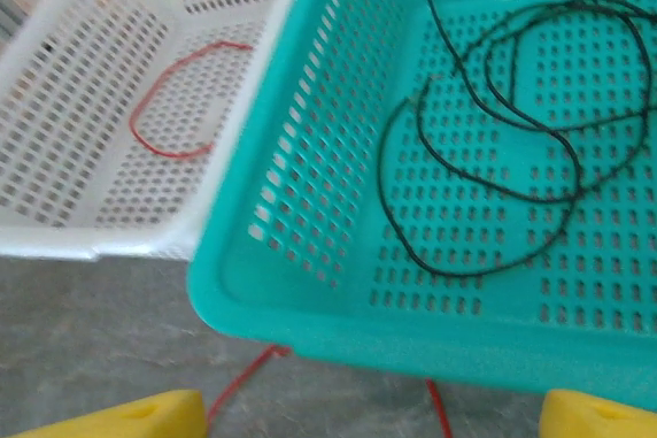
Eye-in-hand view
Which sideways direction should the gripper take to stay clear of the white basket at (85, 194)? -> Right
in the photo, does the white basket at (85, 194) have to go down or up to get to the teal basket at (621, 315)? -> Down
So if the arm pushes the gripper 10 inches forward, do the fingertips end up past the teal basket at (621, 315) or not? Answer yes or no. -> Yes
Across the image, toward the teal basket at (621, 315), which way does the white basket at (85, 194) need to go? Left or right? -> Right
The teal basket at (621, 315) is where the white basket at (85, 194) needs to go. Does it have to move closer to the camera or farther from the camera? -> Closer
